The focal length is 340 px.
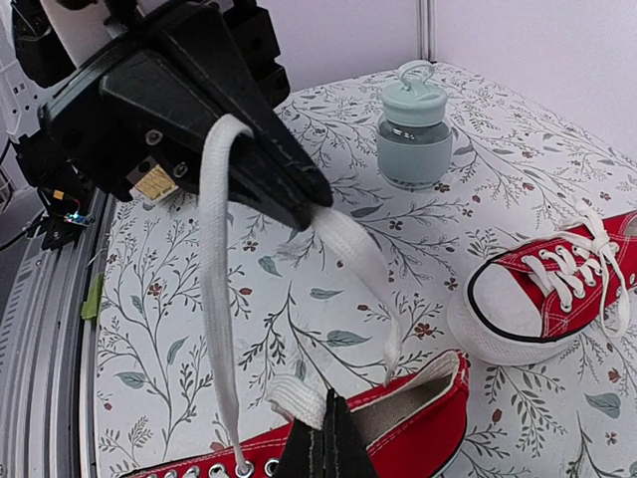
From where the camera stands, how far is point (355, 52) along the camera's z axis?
67.5 centimetres

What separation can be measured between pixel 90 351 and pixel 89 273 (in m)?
0.113

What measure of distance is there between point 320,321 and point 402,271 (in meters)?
0.080

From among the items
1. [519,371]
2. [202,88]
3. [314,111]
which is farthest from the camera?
[314,111]

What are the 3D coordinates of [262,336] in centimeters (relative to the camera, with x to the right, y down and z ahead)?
(-4.4, 7.6, 25.0)

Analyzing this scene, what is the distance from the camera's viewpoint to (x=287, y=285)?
0.282m

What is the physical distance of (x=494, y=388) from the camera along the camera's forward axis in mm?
192

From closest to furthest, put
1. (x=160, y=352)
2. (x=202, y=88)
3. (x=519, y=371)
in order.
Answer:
1. (x=202, y=88)
2. (x=519, y=371)
3. (x=160, y=352)

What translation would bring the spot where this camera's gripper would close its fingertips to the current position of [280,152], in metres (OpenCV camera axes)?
(-0.011, -0.074, -0.009)

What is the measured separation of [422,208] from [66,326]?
1.273 feet

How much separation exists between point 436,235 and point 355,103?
0.329m

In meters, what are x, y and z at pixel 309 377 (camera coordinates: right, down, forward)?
(-0.007, 0.098, 0.221)

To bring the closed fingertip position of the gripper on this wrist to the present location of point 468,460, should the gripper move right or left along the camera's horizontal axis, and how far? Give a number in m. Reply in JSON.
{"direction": "right", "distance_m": 0.089}

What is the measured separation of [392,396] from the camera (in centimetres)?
14.3

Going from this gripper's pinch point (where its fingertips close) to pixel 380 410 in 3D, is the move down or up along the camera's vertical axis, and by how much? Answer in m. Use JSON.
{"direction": "down", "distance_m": 0.028}

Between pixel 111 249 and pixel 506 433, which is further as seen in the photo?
pixel 111 249

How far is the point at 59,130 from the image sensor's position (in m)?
0.087

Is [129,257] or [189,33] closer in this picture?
[189,33]

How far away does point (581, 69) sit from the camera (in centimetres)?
37.5

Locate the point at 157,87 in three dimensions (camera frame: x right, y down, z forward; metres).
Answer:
(-0.047, -0.044, 0.085)

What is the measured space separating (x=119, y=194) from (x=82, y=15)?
7.9 cm

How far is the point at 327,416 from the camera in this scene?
0.265 ft

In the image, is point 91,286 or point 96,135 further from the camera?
point 91,286

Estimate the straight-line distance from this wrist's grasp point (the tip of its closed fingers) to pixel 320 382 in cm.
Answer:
13.3

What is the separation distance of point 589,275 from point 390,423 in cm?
17.4

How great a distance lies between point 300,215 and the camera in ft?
0.279

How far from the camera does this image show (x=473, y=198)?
33.0cm
